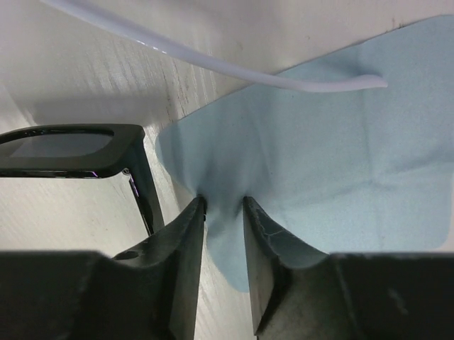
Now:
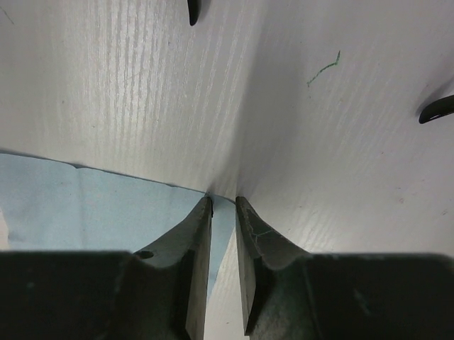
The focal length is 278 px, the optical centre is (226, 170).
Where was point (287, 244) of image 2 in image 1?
on the gripper
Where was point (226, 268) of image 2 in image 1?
out of view
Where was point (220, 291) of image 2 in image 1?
out of view
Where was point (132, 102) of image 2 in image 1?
out of view
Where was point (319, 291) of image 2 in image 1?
on the gripper
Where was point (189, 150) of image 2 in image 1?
out of view
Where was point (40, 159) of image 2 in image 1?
out of view
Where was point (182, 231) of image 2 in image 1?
on the gripper
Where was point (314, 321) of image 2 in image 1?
on the gripper
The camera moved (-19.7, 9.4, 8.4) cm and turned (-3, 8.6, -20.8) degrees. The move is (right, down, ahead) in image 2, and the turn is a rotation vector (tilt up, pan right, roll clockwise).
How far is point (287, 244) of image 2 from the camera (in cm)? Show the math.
Match in image 1: it moves with the camera, so can't triangulate
Estimated depth ≈ 8.5 cm
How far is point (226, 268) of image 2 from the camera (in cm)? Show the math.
Match in image 1: out of view, so can't triangulate
Estimated depth ≈ 18.2 cm
